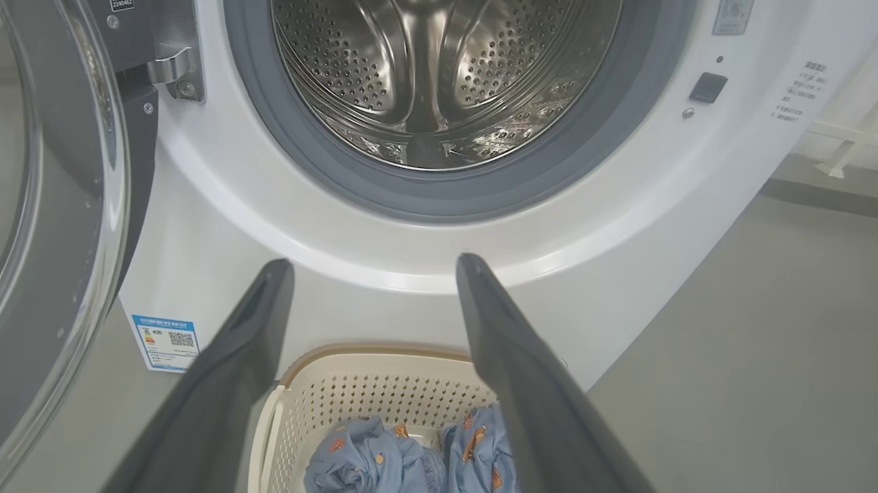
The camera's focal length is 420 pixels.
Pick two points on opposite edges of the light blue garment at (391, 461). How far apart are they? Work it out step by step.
Real span ≈ 13.1 cm
Edges: (310, 461), (442, 461)
Apparent span = 442 - 310 = 132 px
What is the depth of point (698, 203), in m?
0.359
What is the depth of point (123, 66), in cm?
22.9
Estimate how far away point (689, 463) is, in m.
0.530
